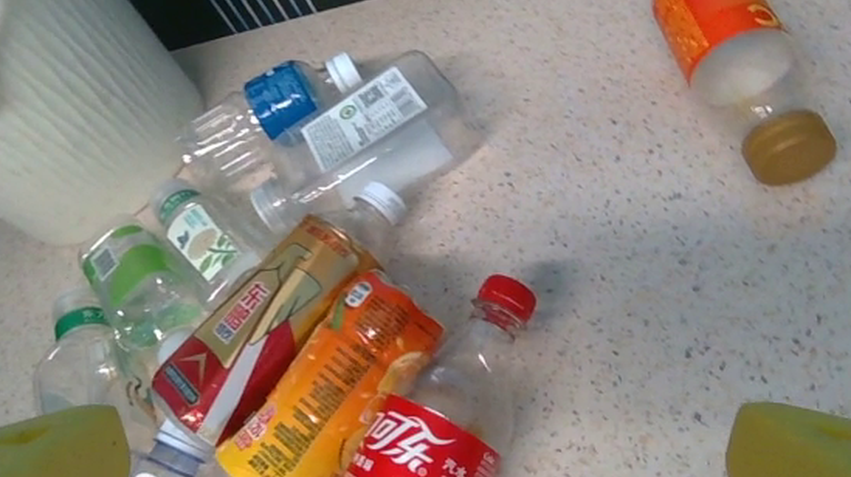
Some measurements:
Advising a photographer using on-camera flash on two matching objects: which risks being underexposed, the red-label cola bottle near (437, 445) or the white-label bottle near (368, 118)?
The white-label bottle
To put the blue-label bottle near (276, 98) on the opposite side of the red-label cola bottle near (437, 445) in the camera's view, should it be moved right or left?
Right
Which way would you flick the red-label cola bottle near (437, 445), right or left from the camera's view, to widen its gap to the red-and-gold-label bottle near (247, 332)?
Right
